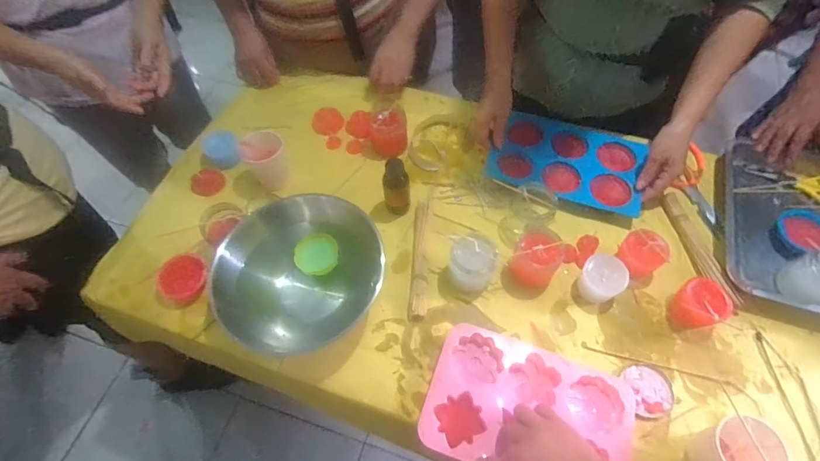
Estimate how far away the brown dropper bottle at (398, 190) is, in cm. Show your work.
Opposite edges: (394, 157), (397, 215)
Physical size ~ 9.7 cm
Size in the image = sqrt((397 - 394)**2 + (215 - 157)**2) = 58 px
Focal length ~ 420 px
Distance from the camera = focal length * physical size / size in the image = 420 * 9.7 / 58 = 70.2 cm
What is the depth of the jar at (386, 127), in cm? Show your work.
Opposite edges: (394, 102), (394, 157)
Physical size ~ 10.2 cm
Size in the image = 157 - 102 = 55 px
Distance from the camera = focal length * physical size / size in the image = 420 * 10.2 / 55 = 77.9 cm
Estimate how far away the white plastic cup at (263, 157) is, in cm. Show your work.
Opposite edges: (267, 130), (267, 190)
Physical size ~ 10.6 cm
Size in the image = 190 - 130 = 60 px
Distance from the camera = focal length * physical size / size in the image = 420 * 10.6 / 60 = 74.2 cm
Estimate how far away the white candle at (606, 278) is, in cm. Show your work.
Opposite edges: (577, 279), (630, 279)
Physical size ~ 8.0 cm
Size in the image = 630 - 577 = 53 px
Distance from the camera = focal length * physical size / size in the image = 420 * 8.0 / 53 = 63.4 cm
